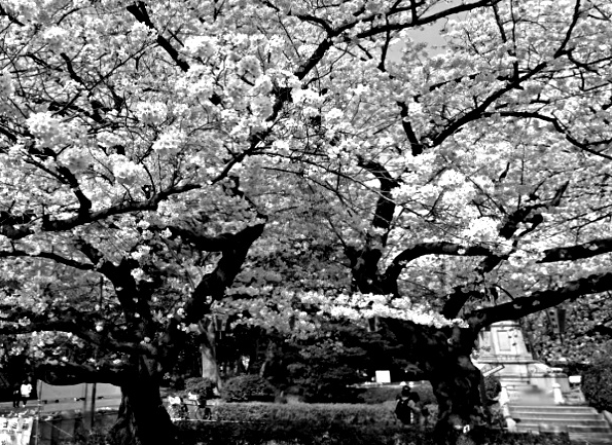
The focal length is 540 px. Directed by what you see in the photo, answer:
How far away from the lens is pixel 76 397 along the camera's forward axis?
53.6 feet

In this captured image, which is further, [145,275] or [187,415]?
[187,415]

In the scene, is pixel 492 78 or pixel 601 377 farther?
pixel 601 377

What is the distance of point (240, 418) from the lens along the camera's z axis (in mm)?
17206

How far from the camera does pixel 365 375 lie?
2787 cm

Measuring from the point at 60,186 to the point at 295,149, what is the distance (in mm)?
3807

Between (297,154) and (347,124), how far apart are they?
2.61 ft

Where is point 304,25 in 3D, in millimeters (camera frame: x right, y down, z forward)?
(-16, -3125, 8450)

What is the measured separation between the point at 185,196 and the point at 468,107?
5101 millimetres

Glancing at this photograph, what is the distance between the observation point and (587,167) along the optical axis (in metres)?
9.41

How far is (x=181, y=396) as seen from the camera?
20.5 metres

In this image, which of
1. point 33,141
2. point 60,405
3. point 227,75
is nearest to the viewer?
point 33,141

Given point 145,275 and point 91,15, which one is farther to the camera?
point 145,275

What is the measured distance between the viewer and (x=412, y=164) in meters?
6.65

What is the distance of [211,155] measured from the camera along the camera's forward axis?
575 centimetres

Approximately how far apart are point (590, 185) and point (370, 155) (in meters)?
5.15

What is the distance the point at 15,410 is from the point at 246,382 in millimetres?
10161

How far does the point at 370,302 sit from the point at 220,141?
400 cm

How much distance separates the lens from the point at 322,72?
814 cm

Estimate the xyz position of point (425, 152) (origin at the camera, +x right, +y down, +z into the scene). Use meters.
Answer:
(1.75, -1.03, 7.83)

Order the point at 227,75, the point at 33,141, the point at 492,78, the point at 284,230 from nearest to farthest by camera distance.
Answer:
1. the point at 33,141
2. the point at 227,75
3. the point at 492,78
4. the point at 284,230

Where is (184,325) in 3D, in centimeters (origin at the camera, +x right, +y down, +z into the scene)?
(-181, 153, 801)

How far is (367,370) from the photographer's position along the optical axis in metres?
29.1
